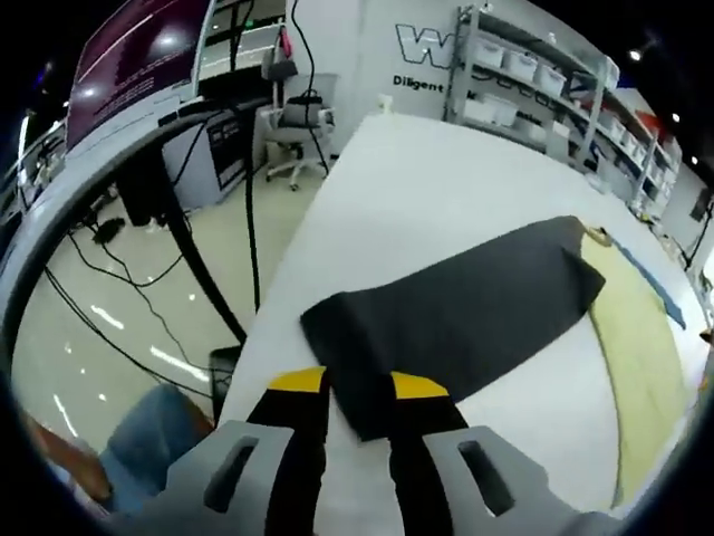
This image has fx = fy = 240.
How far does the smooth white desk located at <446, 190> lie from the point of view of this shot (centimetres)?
~30.6 cm
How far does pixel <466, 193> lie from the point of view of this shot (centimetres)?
~30.8 cm
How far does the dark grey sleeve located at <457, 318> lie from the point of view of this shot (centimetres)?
~16.0 cm
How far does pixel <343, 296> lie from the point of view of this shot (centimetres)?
~16.4 cm
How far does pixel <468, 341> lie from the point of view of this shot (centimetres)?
~14.6 cm
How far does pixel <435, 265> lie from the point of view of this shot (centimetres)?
~19.8 cm
